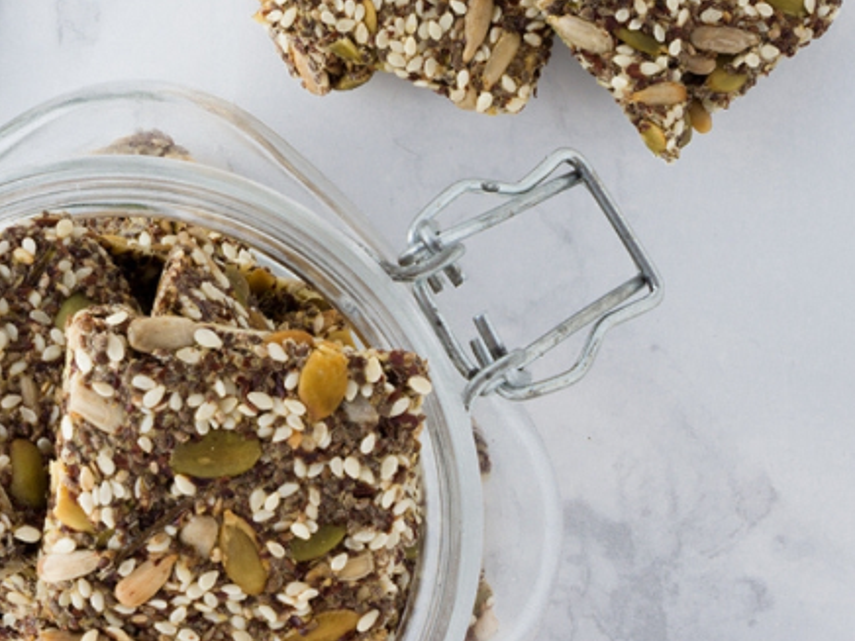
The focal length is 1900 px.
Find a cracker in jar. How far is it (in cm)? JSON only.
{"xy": [226, 536], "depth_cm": 25.1}
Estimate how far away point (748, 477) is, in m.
0.321
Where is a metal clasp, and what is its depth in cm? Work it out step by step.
Position in the image: (489, 344)
Edges: (395, 279), (655, 271)
Apparent size = sqrt((655 - 395)**2 + (279 - 271)**2) = 260 px
True size ~ 3.8 cm
Distance from the camera = focal length * true size / apparent size = 1900 * 3.8 / 260 = 27.8 cm
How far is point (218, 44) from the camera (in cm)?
31.6
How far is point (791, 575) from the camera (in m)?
0.322
